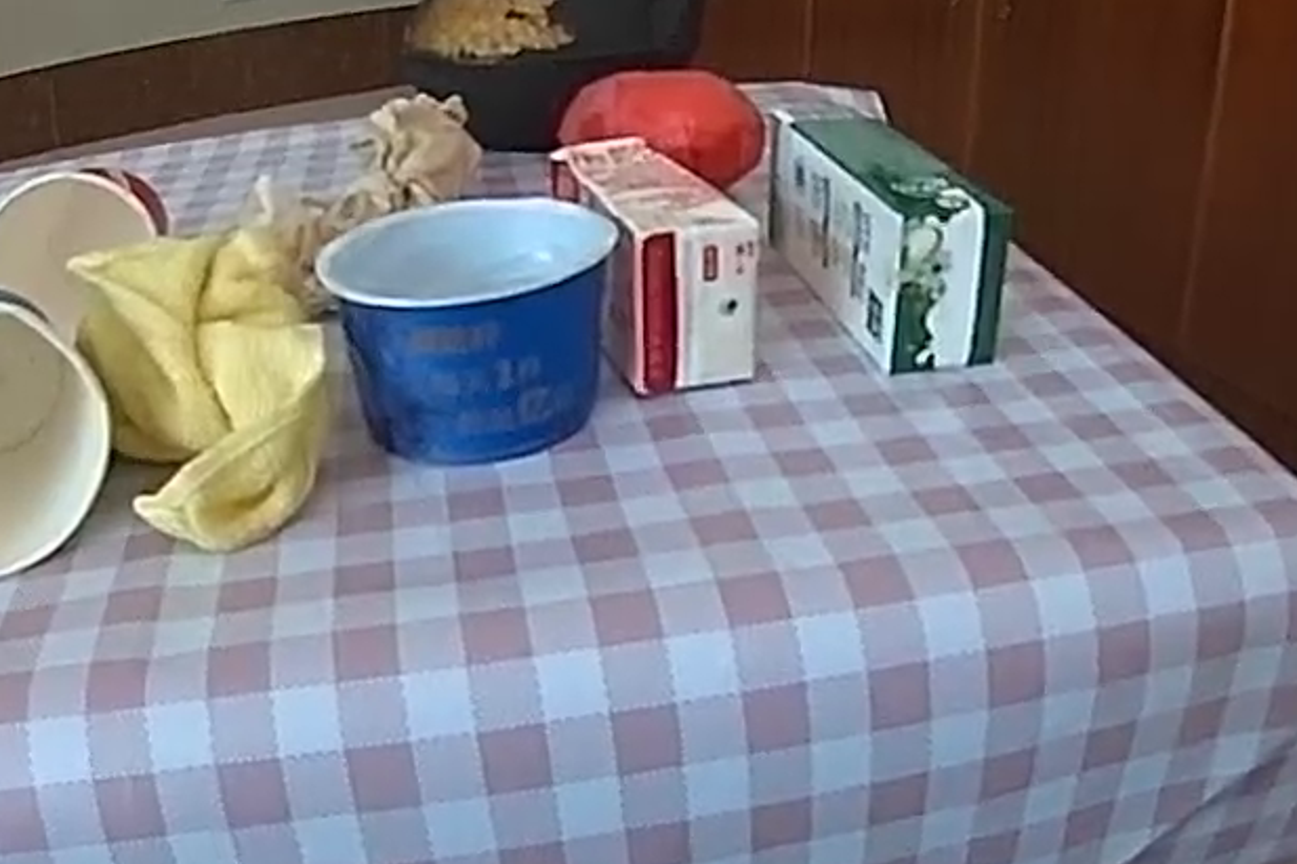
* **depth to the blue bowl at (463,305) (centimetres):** 30.5
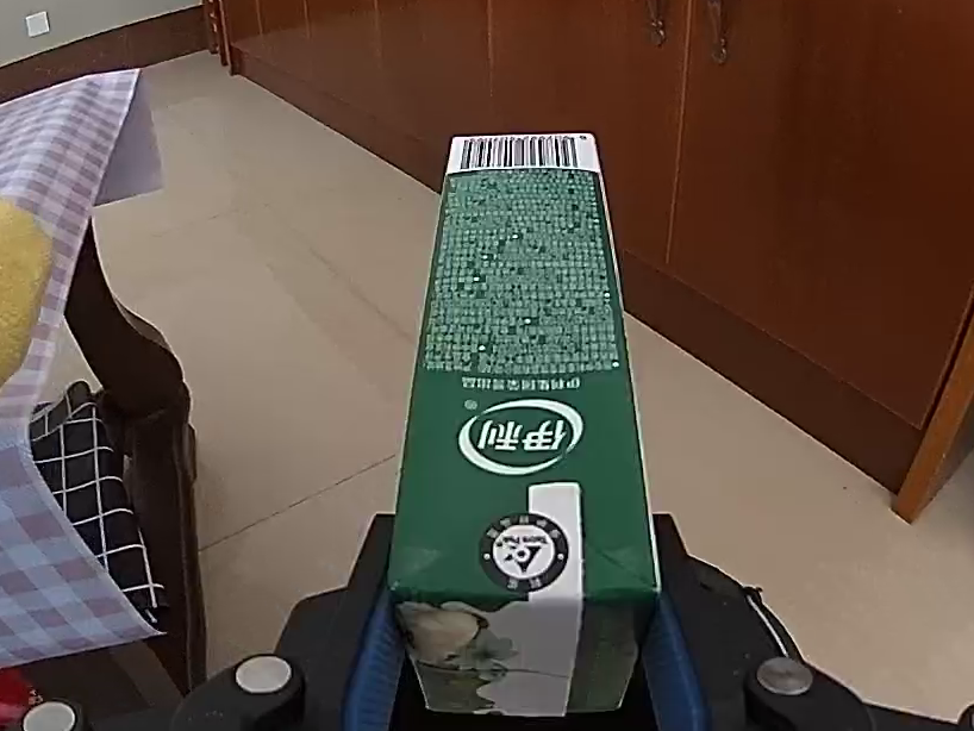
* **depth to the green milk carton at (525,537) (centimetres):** 9.8
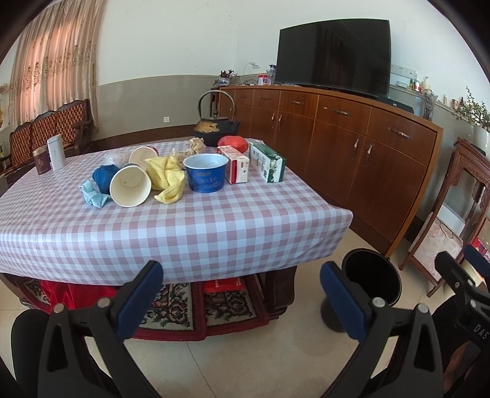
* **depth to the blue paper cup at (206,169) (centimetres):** 30.0
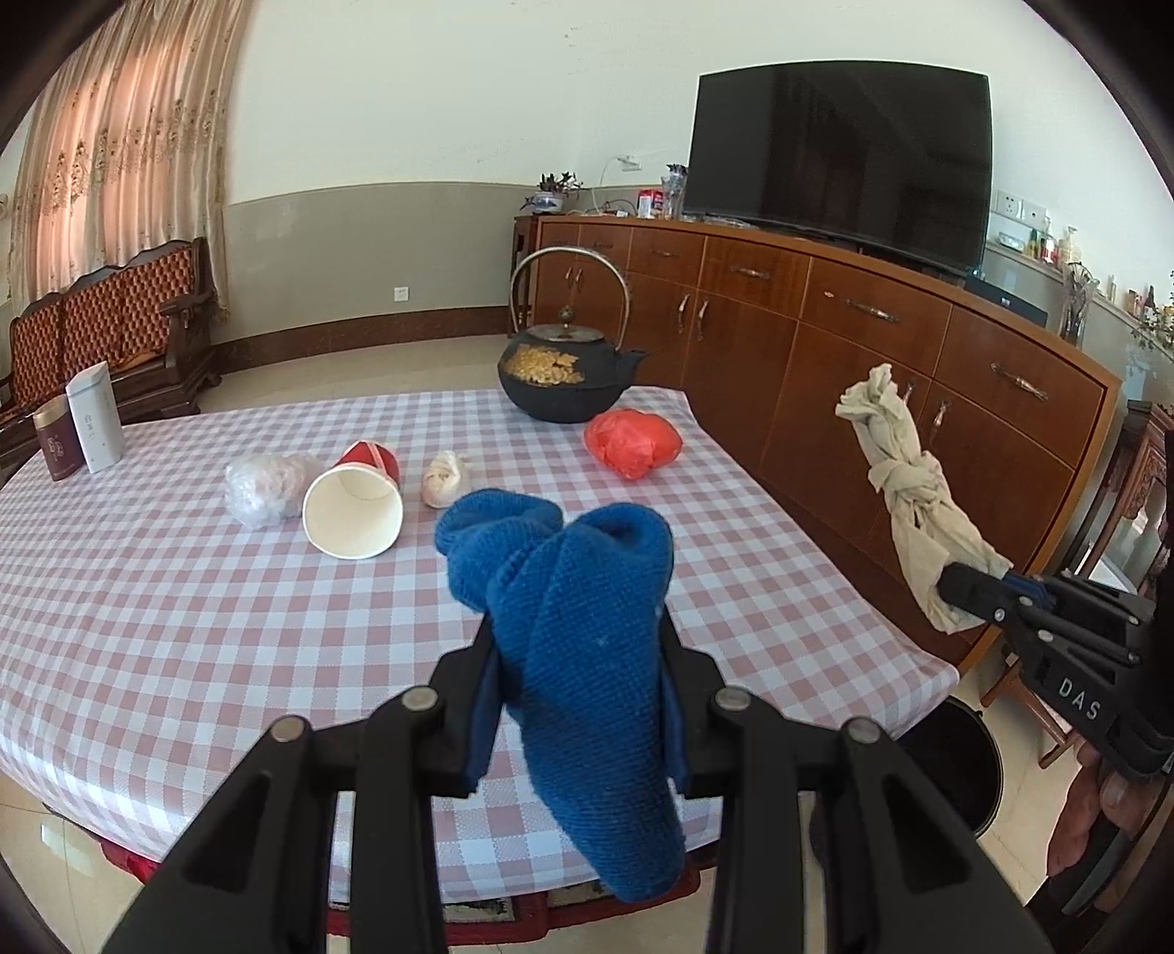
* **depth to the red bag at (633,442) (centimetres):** 36.7
